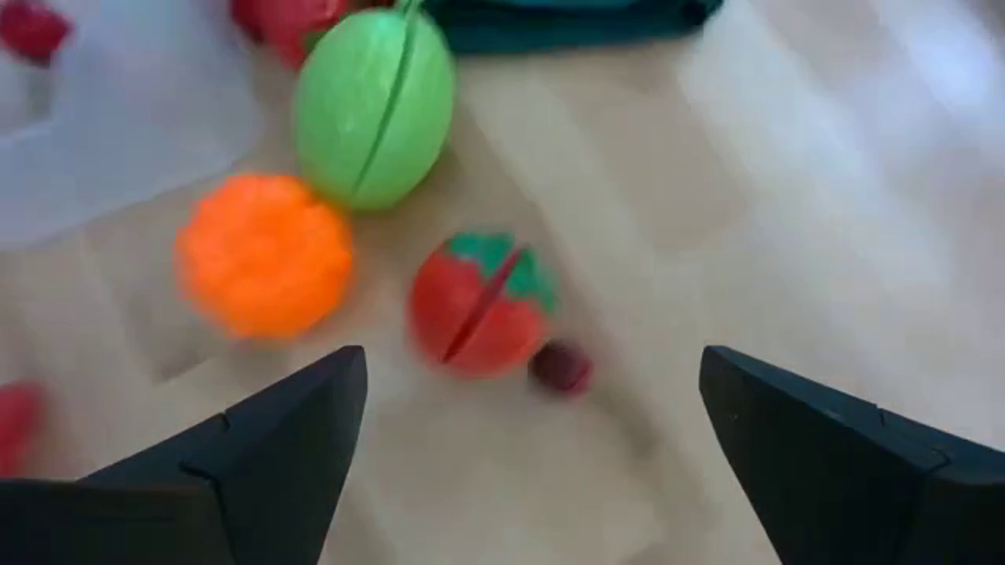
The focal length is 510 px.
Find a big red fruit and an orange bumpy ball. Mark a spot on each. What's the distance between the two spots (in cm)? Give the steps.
Big red fruit: at (482, 295), depth: about 14.2 cm
Orange bumpy ball: at (267, 240), depth: about 14.9 cm
Difference in the image plane: about 6.5 cm
Depth difference = 14.9 - 14.2 = 0.7 cm
Total distance = sqrt(difference in the image plane^2 + depth difference^2) = sqrt(6.5^2 + 0.7^2) = 6.5 cm
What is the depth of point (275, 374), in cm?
17.6
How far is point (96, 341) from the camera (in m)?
0.178
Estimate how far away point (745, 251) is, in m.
0.185
